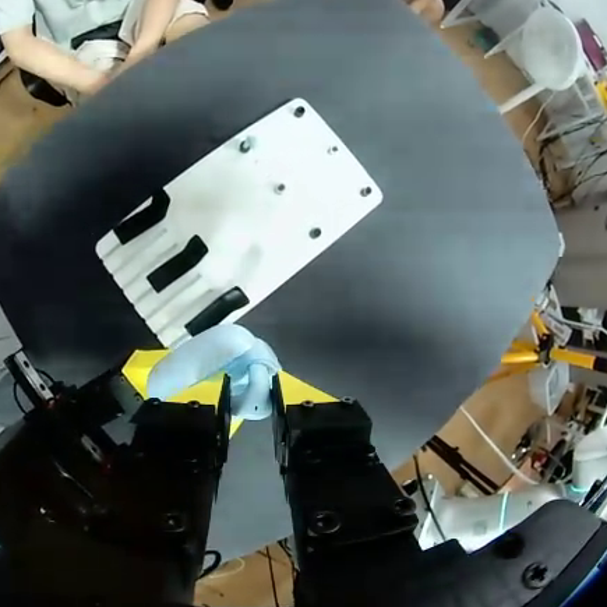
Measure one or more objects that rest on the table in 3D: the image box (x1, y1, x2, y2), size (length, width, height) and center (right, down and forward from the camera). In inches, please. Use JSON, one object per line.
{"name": "white board", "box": [96, 99, 382, 347], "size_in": [11.7, 6.4, 1.3], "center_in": [-2.3, -3.4, 11.2]}

